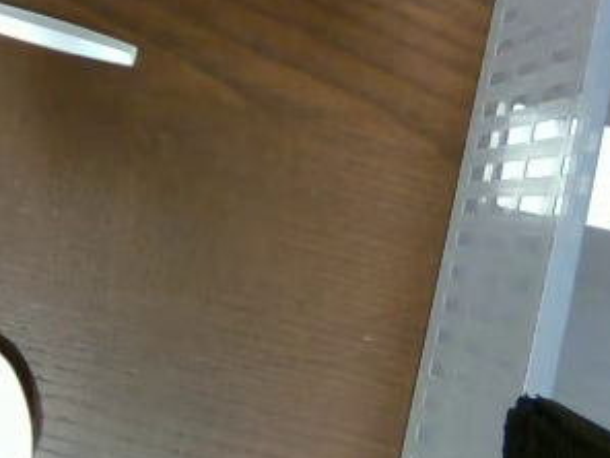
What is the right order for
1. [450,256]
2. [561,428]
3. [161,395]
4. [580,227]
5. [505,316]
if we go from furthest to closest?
[450,256], [161,395], [505,316], [580,227], [561,428]

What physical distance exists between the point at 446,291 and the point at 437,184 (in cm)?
4.6

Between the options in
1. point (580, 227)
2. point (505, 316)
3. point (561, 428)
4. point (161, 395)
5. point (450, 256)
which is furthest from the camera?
point (450, 256)

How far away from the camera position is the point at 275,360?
285 millimetres

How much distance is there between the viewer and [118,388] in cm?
26.4

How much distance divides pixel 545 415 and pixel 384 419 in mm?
215

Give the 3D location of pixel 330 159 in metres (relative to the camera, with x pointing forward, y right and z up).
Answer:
(0.289, 0.010, 0.029)

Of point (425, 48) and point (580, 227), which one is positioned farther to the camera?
point (425, 48)

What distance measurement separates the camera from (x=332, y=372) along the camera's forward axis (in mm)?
293

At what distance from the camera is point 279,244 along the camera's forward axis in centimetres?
28.3

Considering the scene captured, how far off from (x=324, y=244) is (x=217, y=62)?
0.088 meters

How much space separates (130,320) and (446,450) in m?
0.130

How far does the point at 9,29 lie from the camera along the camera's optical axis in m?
0.244

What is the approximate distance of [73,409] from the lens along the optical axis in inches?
10.17

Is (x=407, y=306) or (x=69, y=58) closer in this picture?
(x=69, y=58)

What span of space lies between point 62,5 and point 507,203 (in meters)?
0.187

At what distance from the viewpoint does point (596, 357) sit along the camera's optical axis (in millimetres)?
328

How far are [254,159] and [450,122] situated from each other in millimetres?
90

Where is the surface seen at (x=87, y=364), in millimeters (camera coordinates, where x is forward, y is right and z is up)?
(260, -87, -54)

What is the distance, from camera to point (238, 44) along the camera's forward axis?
0.275 m

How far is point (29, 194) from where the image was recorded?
250 mm

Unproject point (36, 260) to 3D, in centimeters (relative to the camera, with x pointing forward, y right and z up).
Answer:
(25.2, -10.6, -1.3)
